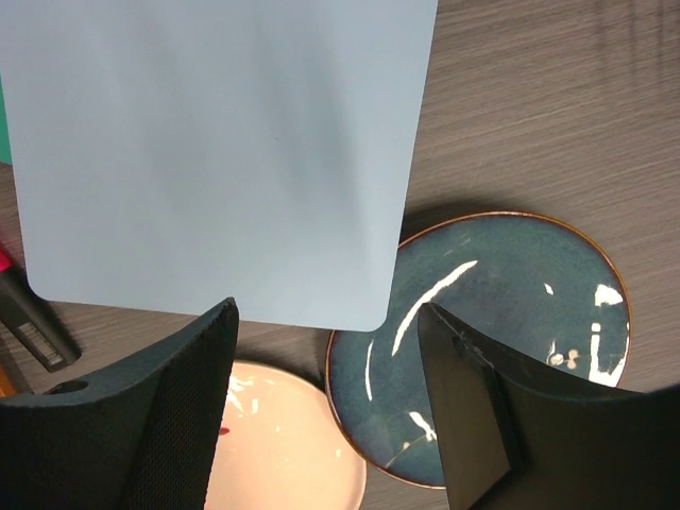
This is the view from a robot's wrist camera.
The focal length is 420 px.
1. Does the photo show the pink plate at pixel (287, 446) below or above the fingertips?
below
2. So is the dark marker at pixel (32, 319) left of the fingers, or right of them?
left
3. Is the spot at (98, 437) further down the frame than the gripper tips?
yes
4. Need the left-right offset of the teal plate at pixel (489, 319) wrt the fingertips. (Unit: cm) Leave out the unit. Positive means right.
+11.0
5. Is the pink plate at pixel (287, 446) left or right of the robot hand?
left
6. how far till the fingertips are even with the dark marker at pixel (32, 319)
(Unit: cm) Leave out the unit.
5.7
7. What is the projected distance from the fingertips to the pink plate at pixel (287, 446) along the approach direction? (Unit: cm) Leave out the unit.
1.0
